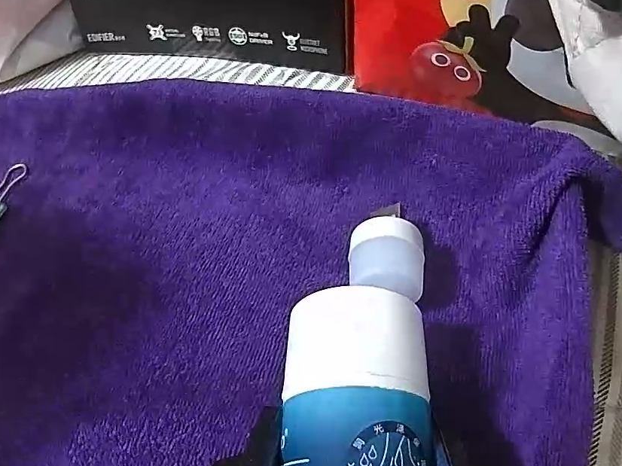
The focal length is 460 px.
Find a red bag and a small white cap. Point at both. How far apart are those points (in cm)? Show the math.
Red bag: pixel (431, 13), depth ≈ 16.4 cm
Small white cap: pixel (385, 244), depth ≈ 13.5 cm
Difference in the image plane ≈ 10.6 cm
Depth difference = 16.4 - 13.5 = 2.9 cm
Distance = sqrt(difference in the image plane^2 + depth difference^2) = sqrt(10.6^2 + 2.9^2) = 11.0 cm
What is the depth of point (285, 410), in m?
0.105
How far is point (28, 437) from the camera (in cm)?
12.4
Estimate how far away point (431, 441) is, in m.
0.099
